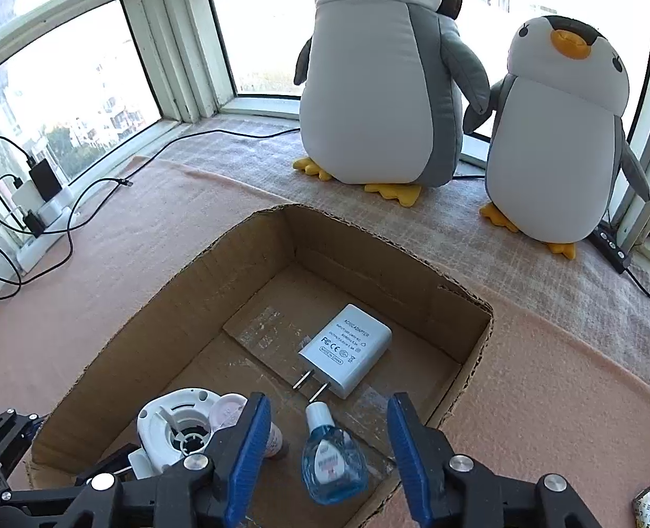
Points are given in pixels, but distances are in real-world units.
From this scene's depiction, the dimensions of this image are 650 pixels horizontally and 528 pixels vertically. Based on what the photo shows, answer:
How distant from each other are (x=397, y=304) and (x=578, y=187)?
183mm

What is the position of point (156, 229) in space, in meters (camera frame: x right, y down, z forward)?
(-0.194, -0.046, 0.341)

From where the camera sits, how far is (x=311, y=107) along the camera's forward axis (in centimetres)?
30.8

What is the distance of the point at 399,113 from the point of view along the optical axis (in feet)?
0.860

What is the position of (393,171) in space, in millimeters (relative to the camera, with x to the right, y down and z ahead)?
(65, -91, 302)

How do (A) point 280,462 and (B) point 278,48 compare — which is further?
(B) point 278,48

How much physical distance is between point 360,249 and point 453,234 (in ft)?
0.398

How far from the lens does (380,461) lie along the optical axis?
15.5 centimetres

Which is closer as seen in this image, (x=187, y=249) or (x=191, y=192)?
(x=187, y=249)

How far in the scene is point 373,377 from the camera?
19.0 centimetres

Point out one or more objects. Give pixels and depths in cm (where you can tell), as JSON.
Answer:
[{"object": "open cardboard box", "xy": [431, 288], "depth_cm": 17.4}, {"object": "white flat charger", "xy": [344, 349], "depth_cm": 17.8}, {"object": "pink-capped tube", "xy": [231, 409]}, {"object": "small blue bottle", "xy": [332, 464]}]

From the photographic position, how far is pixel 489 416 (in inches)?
6.58

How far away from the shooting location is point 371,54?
0.237m

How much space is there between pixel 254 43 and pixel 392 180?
1.277 feet

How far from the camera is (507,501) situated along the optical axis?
0.054 meters

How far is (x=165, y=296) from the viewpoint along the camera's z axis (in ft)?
0.615

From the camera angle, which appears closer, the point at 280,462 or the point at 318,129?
the point at 280,462

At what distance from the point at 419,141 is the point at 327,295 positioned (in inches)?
6.45
